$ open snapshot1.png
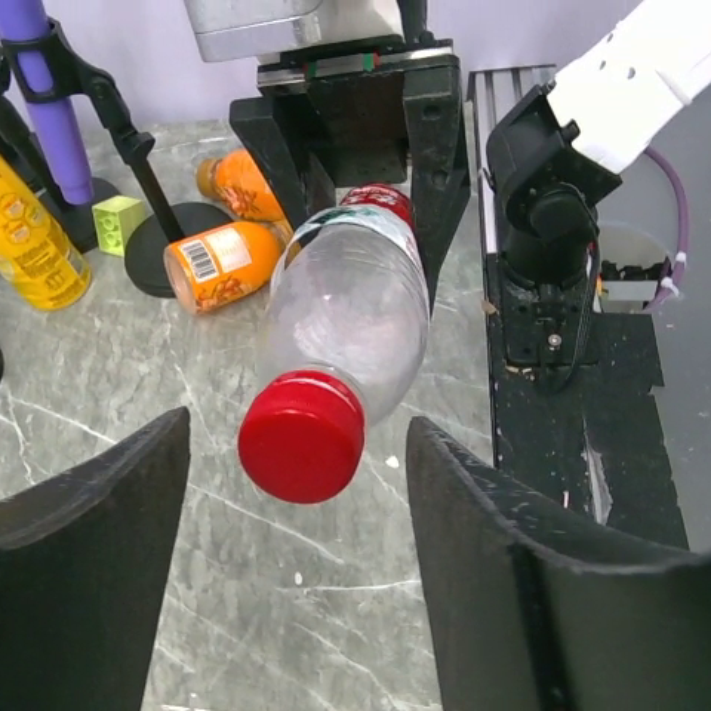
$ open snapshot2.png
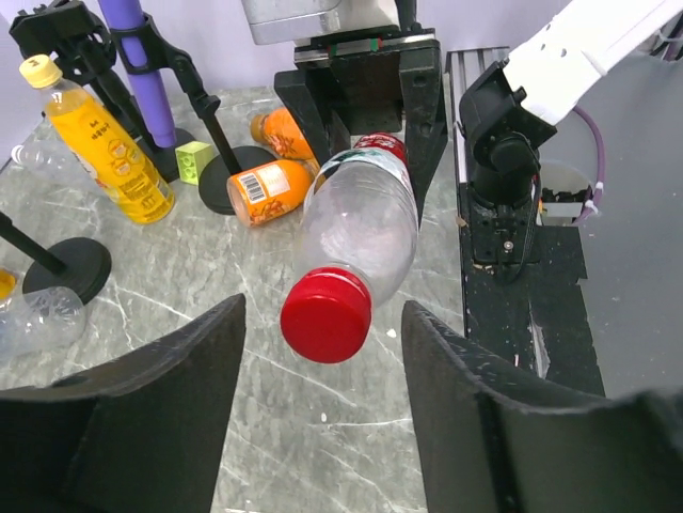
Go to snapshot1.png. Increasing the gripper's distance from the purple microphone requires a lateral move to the right.
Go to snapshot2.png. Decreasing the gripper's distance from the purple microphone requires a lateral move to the left.
